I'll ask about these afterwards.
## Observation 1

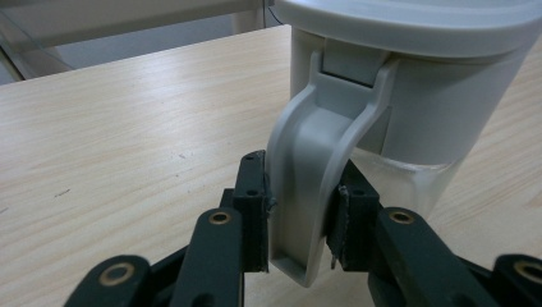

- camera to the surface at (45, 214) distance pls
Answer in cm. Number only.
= 16.7
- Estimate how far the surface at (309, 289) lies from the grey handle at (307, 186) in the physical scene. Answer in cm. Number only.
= 7.1
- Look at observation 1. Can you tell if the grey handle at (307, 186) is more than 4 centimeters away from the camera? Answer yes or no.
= Yes.
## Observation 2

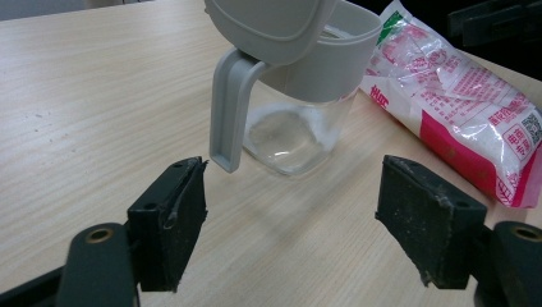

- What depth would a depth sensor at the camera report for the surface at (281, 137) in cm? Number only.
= 23.7
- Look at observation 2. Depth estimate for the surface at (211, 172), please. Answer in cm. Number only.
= 20.2
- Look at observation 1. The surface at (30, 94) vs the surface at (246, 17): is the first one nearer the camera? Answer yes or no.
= Yes.
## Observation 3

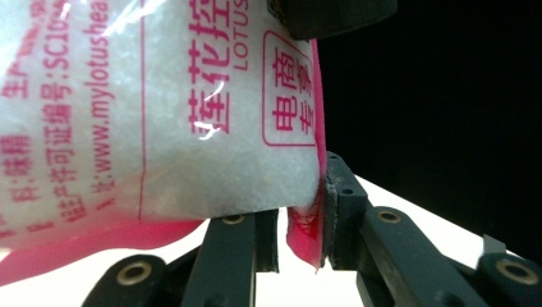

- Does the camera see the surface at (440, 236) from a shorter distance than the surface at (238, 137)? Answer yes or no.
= No.
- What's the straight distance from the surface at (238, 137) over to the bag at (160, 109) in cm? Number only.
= 1.8
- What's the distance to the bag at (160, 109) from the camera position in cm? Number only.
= 5.8
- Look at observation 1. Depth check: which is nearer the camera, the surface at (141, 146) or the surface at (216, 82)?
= surface at (141, 146)
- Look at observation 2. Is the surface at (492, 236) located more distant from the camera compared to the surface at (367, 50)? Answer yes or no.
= No.
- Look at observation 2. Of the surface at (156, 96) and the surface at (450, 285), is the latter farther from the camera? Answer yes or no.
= No.
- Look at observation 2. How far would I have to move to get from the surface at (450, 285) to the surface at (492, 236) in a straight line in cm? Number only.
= 1.8
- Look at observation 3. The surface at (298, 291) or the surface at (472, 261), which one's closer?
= surface at (298, 291)
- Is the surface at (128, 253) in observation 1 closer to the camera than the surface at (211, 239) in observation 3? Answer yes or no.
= No.
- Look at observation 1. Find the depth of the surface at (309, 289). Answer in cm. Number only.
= 13.0
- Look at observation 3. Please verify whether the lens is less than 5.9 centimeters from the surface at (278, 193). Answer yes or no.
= No.
